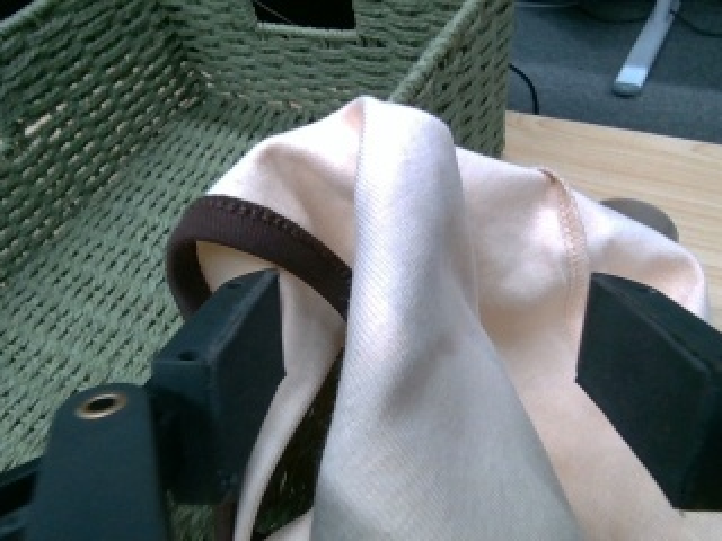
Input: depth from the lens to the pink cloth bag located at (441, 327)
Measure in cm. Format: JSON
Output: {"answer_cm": 8.1}
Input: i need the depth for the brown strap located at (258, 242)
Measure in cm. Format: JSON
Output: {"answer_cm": 9.6}
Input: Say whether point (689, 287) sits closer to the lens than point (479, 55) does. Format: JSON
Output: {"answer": true}
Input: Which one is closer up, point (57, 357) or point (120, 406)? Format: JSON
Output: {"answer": "point (120, 406)"}
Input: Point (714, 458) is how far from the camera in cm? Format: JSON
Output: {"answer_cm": 6.6}
